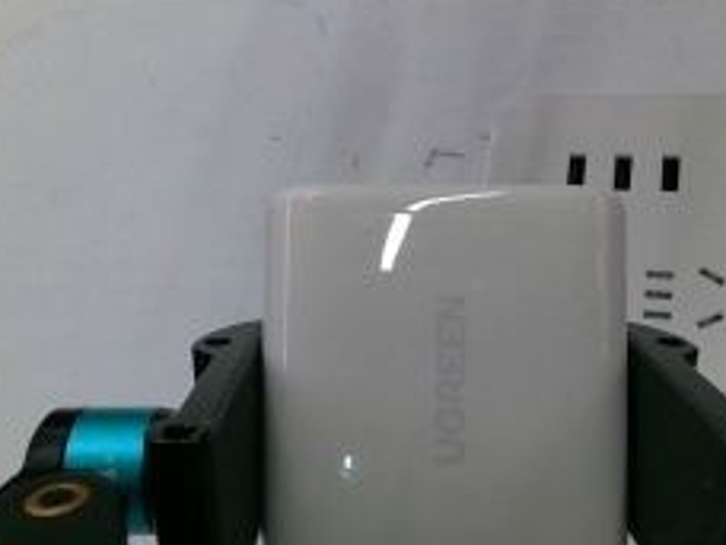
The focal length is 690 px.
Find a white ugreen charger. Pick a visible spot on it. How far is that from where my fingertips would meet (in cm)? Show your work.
Where the fingertips would meet: at (434, 412), depth ≈ 11.4 cm
White ugreen charger: at (444, 323), depth ≈ 7.9 cm
Ahead = object depth - fingertip depth = 7.9 - 11.4 = -3.5 cm
Right of the fingertips ≈ -0.2 cm
Down from the fingertips ≈ -1.2 cm
Straight-line distance = √(ahead² + right² + down²) = √((-3.5)² + (-0.2)² + (-1.2)²) = 3.7 cm
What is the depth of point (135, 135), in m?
0.308
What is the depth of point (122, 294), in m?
0.283
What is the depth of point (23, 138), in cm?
32.4
